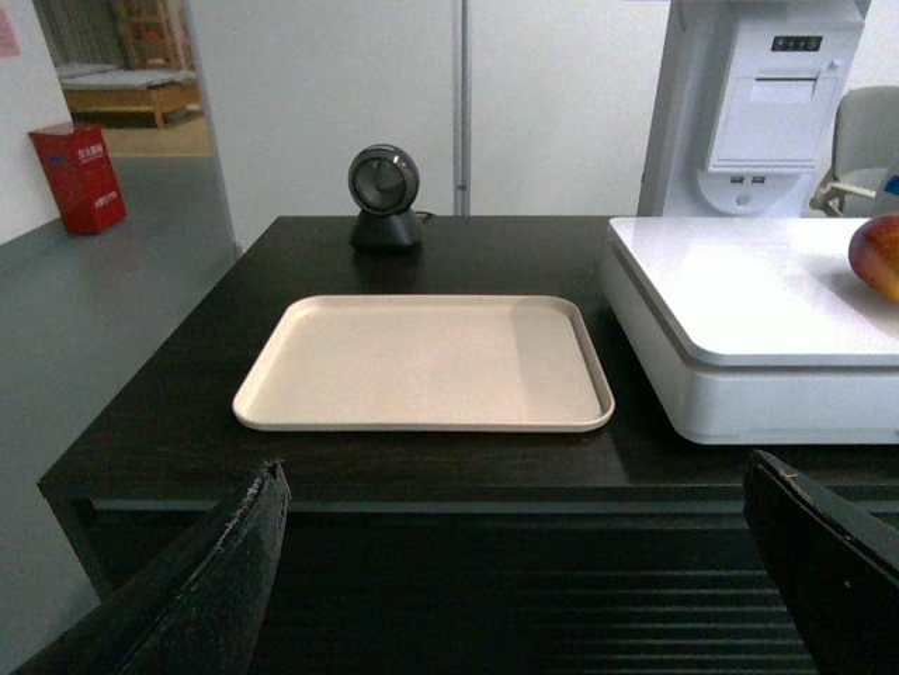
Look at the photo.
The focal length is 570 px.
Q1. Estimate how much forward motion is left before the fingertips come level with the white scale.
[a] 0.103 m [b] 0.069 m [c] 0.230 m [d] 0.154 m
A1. c

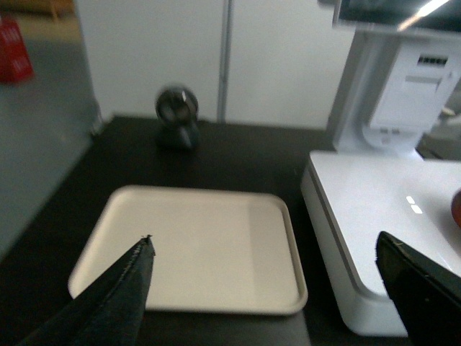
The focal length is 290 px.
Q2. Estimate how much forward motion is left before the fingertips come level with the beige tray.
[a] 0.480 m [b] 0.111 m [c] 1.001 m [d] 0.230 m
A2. d

